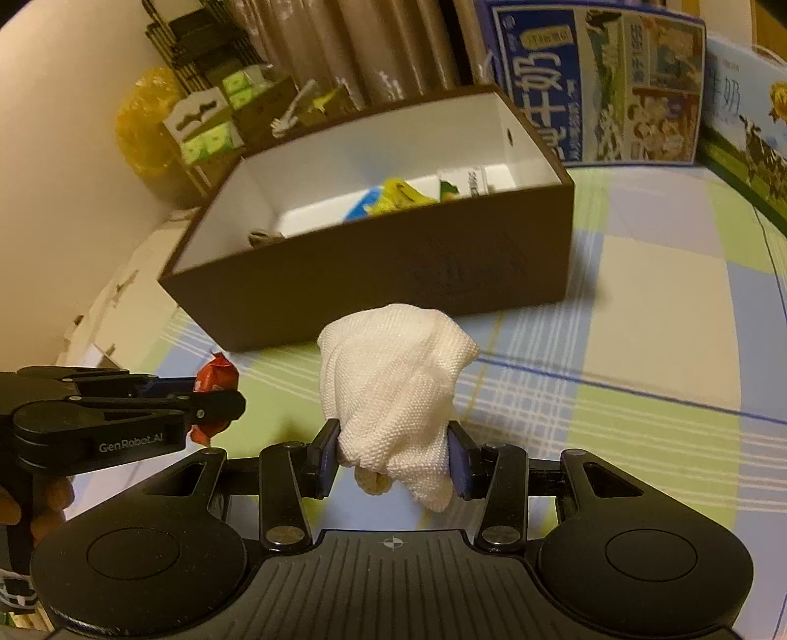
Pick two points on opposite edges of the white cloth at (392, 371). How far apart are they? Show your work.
True size ≈ 7.8 cm
Opposite edges: (370, 493), (405, 304)
Apparent size = √((405 - 370)² + (493 - 304)²) = 192 px
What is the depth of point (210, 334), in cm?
34.0
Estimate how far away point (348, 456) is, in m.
0.116
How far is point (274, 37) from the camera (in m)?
1.307
